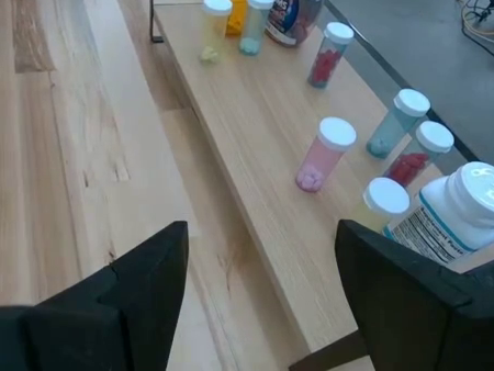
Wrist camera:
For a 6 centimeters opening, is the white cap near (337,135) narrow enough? Yes.
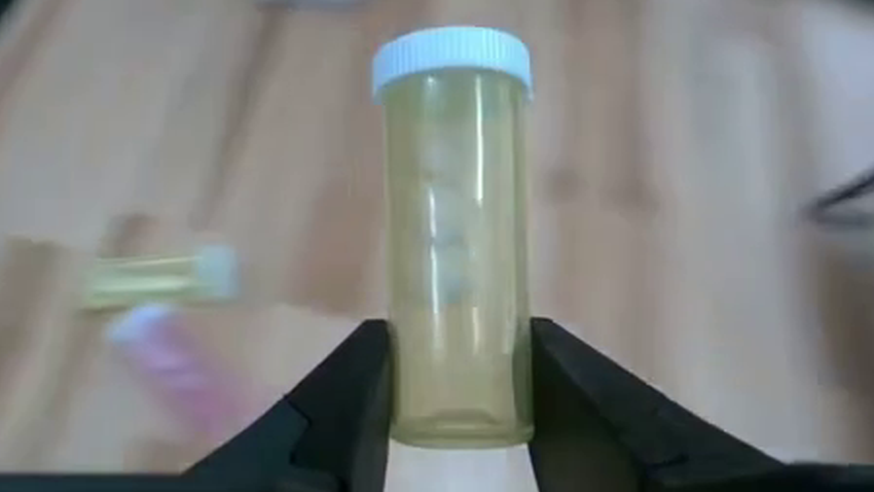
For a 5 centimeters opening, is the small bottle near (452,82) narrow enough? Yes.
